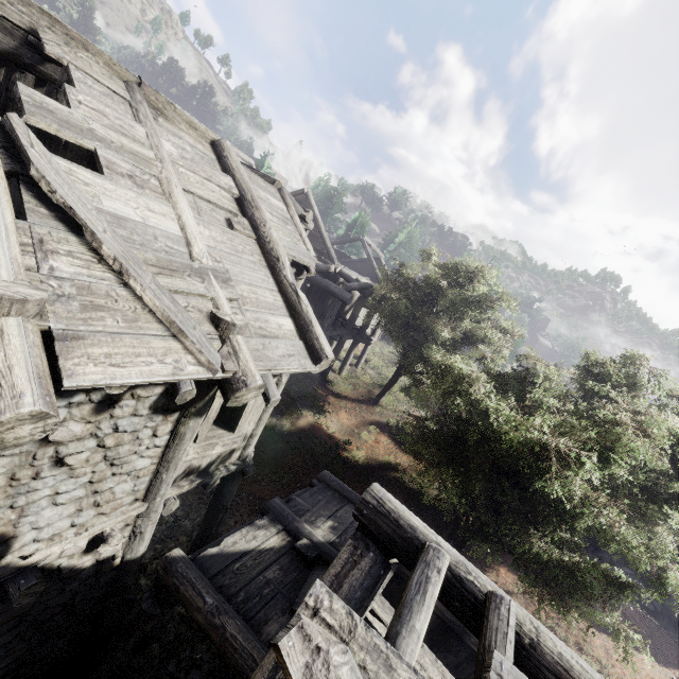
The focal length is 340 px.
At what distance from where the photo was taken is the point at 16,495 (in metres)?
3.66

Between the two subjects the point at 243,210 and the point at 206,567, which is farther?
the point at 243,210

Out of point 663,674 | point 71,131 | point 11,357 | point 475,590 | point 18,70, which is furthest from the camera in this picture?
point 663,674

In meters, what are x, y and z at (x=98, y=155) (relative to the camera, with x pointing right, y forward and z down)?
(-3.44, 4.83, -2.62)

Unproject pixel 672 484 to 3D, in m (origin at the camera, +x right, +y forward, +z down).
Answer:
(8.94, 9.12, 3.89)

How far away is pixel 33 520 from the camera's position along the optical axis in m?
3.95

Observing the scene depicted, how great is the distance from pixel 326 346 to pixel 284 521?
3615 millimetres

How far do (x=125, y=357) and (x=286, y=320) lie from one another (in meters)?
3.39

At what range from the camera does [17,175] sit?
3.64 m

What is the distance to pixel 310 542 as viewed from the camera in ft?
21.5

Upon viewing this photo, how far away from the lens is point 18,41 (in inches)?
317

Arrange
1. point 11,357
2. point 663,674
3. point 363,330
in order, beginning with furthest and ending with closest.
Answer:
1. point 363,330
2. point 663,674
3. point 11,357

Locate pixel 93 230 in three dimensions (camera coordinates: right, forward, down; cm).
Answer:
(-276, 381, -122)

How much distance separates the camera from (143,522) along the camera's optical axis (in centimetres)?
545

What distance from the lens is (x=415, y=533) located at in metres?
3.31

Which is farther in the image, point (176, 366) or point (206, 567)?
point (206, 567)

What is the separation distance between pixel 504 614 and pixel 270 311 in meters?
5.22

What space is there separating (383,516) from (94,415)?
3.47 m

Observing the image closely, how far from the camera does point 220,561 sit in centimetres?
548

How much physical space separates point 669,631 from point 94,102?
2686cm

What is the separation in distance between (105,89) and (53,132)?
6.42 feet

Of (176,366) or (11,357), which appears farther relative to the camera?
(176,366)

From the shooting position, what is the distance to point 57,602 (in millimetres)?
4902
